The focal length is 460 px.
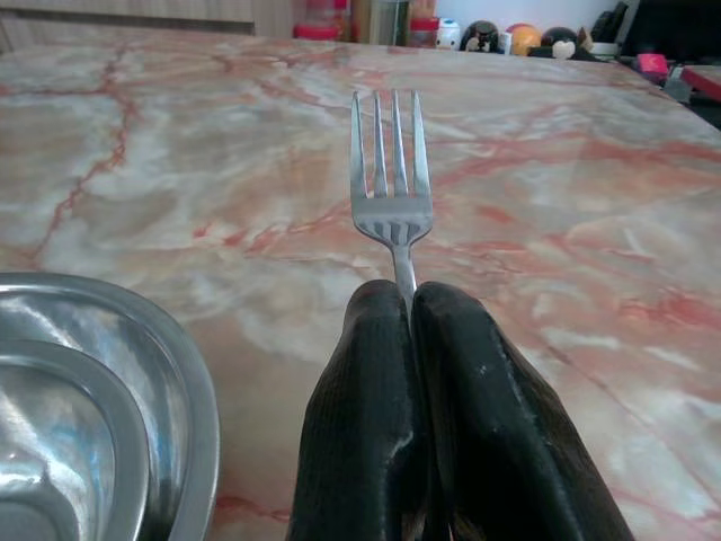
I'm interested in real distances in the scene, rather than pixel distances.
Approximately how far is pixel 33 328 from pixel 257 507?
0.097m

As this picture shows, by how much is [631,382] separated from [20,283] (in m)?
0.251

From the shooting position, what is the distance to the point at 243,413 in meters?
0.178

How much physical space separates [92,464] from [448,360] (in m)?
0.120

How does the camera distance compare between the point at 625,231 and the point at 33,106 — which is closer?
the point at 625,231

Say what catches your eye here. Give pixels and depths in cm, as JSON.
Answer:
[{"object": "fork", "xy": [392, 212], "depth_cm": 13.1}]

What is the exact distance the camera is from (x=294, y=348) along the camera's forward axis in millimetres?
207

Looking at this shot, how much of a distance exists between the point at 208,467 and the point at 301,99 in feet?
1.452

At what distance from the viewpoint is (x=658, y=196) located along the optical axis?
0.343m

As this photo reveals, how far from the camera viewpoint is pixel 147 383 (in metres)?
0.136

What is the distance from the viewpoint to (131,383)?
13.7 cm

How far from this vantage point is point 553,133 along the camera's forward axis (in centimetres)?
44.2

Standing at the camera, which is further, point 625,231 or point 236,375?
point 625,231

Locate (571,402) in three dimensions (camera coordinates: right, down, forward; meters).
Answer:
(0.091, 0.060, 0.188)

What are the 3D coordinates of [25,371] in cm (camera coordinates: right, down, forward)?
(-10.6, 3.6, 14.4)

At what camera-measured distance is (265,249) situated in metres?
0.268

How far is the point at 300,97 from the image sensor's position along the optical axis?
1.644 feet
